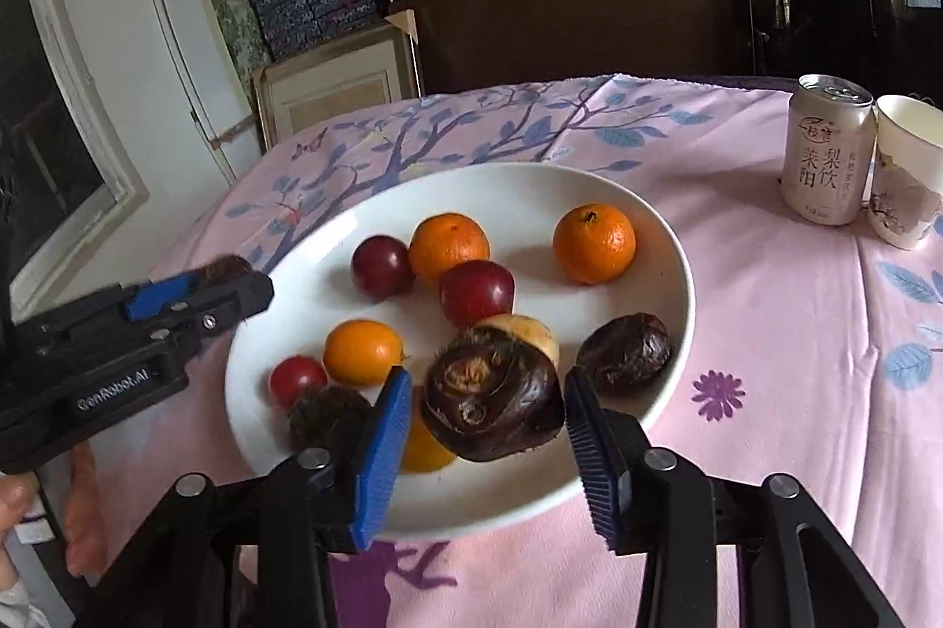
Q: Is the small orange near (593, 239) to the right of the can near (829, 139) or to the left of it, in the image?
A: Left
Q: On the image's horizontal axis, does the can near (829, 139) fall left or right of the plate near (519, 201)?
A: Right
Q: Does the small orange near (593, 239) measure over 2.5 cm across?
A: Yes
